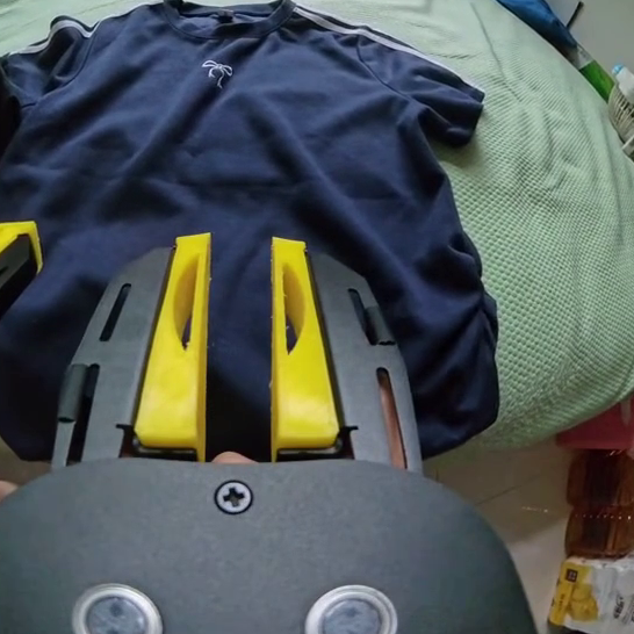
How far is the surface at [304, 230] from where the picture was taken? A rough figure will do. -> about 0.30 m
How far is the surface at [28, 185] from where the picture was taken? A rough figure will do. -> about 0.22 m
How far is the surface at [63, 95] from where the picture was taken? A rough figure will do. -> about 0.24 m
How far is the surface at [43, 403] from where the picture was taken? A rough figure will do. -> about 0.21 m
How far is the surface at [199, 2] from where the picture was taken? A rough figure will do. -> about 0.38 m
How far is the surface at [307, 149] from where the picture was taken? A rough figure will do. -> about 0.32 m
